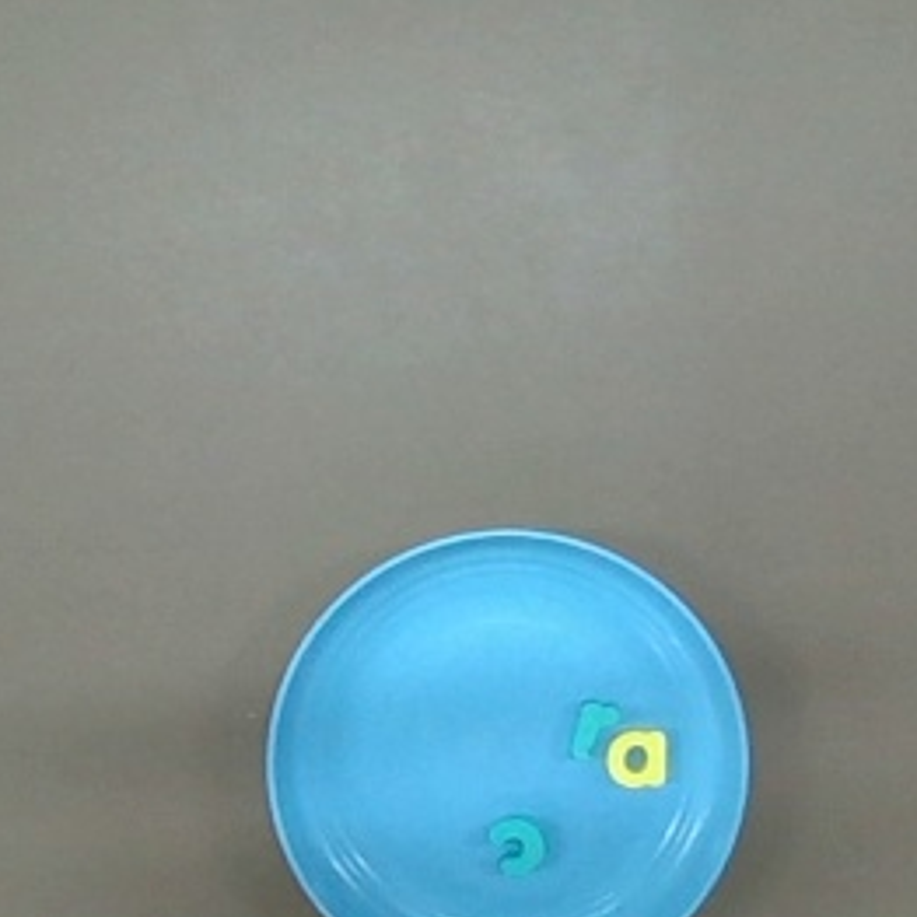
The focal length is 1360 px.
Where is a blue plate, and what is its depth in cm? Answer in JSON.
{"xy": [509, 722], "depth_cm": 57.8}
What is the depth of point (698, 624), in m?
0.55
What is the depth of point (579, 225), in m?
0.56
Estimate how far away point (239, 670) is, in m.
0.58
